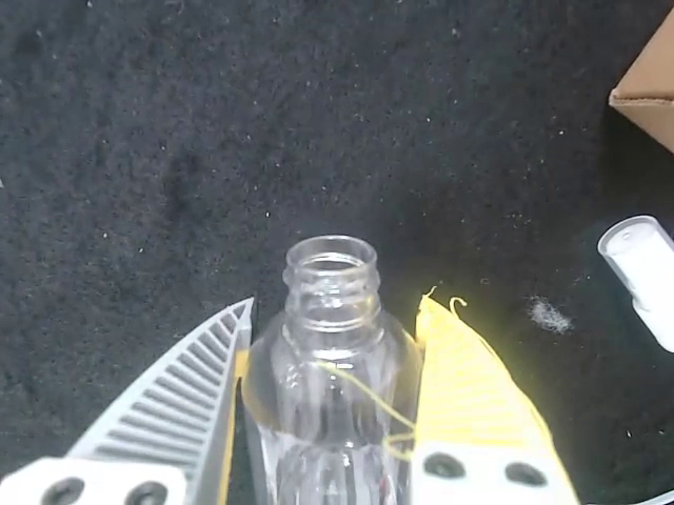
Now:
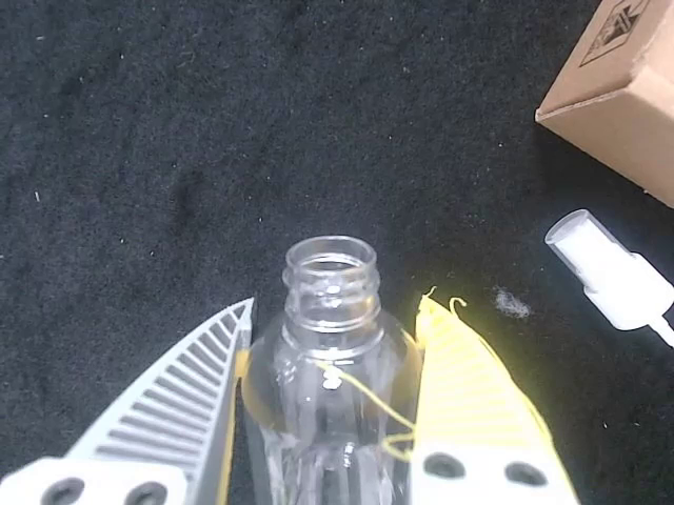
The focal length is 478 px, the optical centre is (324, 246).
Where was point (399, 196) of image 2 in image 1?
[433, 191]
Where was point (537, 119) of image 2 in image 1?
[611, 102]
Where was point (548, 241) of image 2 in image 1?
[600, 249]
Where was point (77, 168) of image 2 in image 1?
[44, 148]
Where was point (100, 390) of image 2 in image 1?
[92, 391]
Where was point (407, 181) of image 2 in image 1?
[444, 174]
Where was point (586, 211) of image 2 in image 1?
[650, 218]
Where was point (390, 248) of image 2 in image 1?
[416, 250]
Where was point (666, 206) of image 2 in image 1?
out of view
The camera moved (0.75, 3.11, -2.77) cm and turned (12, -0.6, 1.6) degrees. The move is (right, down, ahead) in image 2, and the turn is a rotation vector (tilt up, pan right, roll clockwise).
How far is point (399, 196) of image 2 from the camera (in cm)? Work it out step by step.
Match in image 1: (433, 191)
Lens distortion: small
With the camera's turn undone = (433, 191) rotated by (-12, 0.6, -1.6) degrees = (438, 288)
Parallax in y = 288 - 196 = 92 px
Pixels from centre = 288 - 246 = 42 px
Depth = (focal length × move down - pixels from centre × move ahead) / parallax = (478 × 3.11 - 42 × (-2.77)) / 92 = (1486.58 - (-116.34)) / 92 = 1602.92 / 92 = 17.4 cm
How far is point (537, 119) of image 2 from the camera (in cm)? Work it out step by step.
Match in image 1: (611, 102)
Lens distortion: small
With the camera's turn undone = (611, 102) rotated by (-12, 0.6, -1.6) degrees = (603, 198)
Parallax in y = 198 - 119 = 79 px
Pixels from centre = 198 - 246 = -48 px
Depth = (focal length × move down - pixels from centre × move ahead) / parallax = (478 × 3.11 - (-48) × (-2.77)) / 79 = (1486.58 - 132.96) / 79 = 1353.62 / 79 = 17.1 cm
